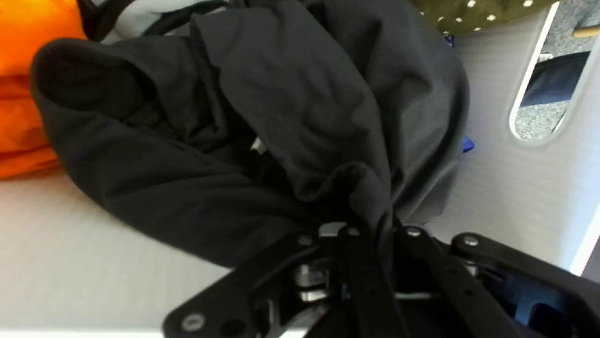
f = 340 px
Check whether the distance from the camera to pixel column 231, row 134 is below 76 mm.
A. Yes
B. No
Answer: B.
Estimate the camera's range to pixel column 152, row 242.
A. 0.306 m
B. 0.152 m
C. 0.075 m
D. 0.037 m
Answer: B.
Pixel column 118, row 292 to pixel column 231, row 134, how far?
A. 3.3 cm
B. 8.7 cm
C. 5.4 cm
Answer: B.
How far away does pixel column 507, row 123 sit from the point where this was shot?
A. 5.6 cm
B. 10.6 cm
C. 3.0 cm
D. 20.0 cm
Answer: D.
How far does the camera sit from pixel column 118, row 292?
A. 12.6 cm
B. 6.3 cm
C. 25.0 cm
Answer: A.
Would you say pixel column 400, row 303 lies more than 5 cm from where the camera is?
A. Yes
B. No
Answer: A.
